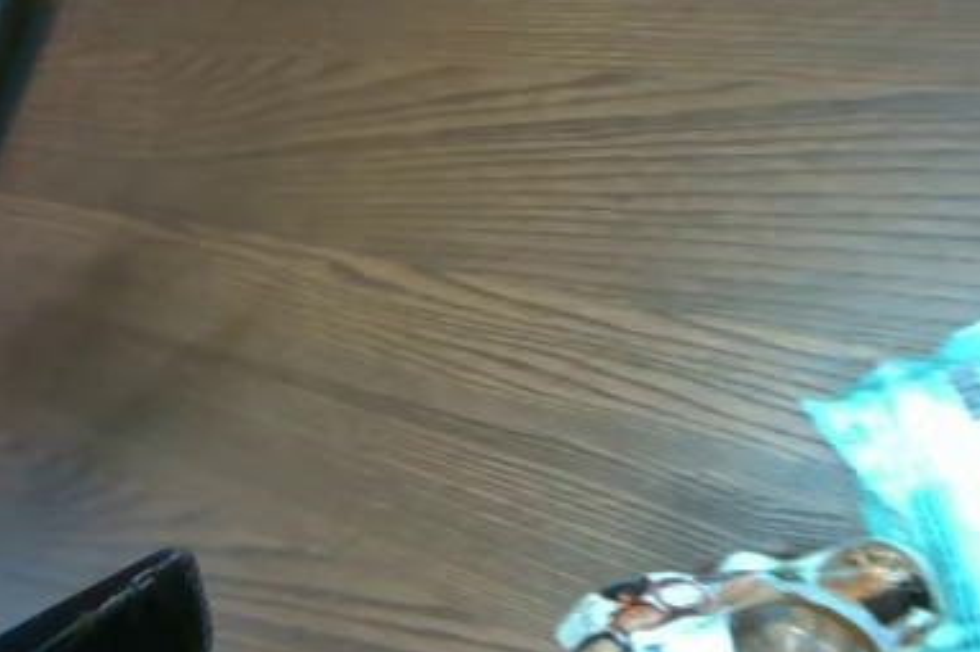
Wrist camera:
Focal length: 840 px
What's the fingertip-to-target distance if the target is the barcode at <965, 376>? Answer: 26.6 centimeters
